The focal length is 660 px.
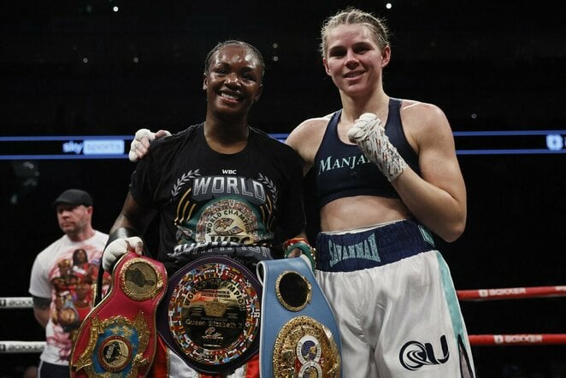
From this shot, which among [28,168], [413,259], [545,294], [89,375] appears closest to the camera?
[89,375]

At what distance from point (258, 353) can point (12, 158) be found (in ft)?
16.3

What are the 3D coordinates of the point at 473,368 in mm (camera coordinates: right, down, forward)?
(457, 431, 1593)

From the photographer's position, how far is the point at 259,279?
149cm

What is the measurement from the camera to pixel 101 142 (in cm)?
550

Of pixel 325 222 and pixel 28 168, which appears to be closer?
pixel 325 222

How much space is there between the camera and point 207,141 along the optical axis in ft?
5.38

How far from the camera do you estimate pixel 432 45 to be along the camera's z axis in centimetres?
615

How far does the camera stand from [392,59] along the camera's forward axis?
600 cm

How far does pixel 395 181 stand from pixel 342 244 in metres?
0.22

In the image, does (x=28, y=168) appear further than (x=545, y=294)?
Yes

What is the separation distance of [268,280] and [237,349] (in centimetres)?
18

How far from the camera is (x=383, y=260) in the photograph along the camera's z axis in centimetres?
162

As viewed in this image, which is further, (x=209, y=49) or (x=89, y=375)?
(x=209, y=49)

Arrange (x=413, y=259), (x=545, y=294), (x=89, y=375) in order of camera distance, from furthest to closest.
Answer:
(x=545, y=294) > (x=413, y=259) > (x=89, y=375)

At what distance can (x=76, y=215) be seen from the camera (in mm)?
3523

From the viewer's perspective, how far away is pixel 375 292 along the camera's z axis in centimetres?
159

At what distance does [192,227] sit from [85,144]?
4312 millimetres

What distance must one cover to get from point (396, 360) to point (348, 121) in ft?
2.11

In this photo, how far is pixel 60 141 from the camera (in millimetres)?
5684

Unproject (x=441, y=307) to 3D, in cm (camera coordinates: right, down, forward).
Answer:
(38, 28, 158)

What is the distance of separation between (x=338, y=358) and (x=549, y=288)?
1.81 meters

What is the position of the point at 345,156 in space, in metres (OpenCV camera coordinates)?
(0.16, -0.08, 1.70)
